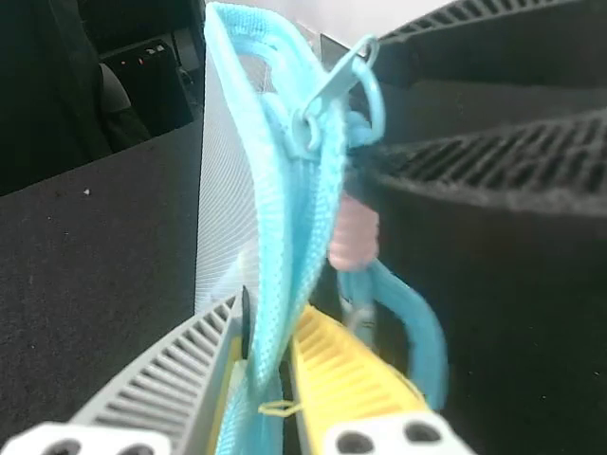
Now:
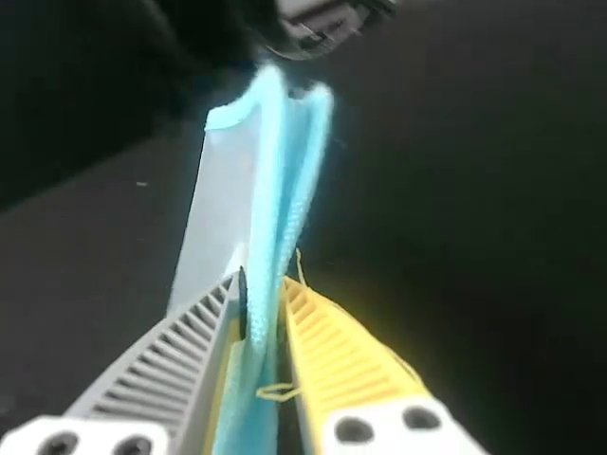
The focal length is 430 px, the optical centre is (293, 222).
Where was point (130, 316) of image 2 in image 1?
[68, 277]
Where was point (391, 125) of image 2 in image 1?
hidden
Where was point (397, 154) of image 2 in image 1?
hidden
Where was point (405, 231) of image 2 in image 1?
hidden
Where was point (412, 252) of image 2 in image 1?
hidden
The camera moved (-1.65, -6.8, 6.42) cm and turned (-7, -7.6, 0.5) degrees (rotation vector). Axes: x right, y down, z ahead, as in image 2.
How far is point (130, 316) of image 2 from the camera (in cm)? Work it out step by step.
In image 1: (68, 277)
Lens distortion: small
Without the rotation = (68, 277) rotated by (7, 7.6, -0.5) degrees = (138, 224)
Parallax in y = 224 - 316 = -92 px
Pixels from centre = 224 - 222 = 2 px
Depth = (focal length * move down - pixels from centre * move ahead) / parallax = (430 * (-6.8) - 2 * 6.42) / (-92) = (-2924 - 12.84) / (-92) = -2936.84 / (-92) = 31.9 cm
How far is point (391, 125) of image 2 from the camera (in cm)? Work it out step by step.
In image 1: hidden, so can't triangulate
Depth by eye ≈ 36.1 cm
